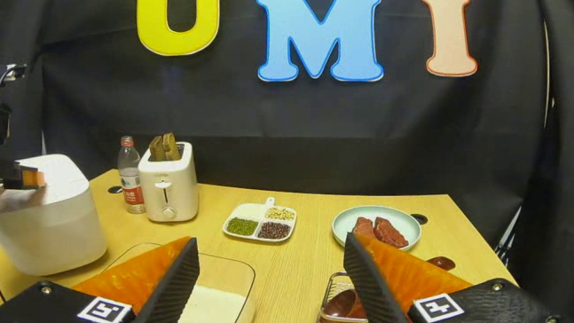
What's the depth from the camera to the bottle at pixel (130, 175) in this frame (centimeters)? The distance from the camera to the bottle at pixel (130, 175) is 60.0 cm.
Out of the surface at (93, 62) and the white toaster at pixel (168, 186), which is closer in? The nearer to the camera, of the surface at (93, 62) and the white toaster at pixel (168, 186), is the white toaster at pixel (168, 186).
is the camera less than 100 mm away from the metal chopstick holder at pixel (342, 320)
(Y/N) N
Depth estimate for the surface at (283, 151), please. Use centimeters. Looking through the camera, the surface at (283, 151) is about 79.6 cm away.
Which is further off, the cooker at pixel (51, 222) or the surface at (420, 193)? Seen from the camera, of the cooker at pixel (51, 222) and the surface at (420, 193) the further one is the surface at (420, 193).
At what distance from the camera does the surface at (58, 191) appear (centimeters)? The surface at (58, 191) lies at roughly 37.5 cm from the camera.
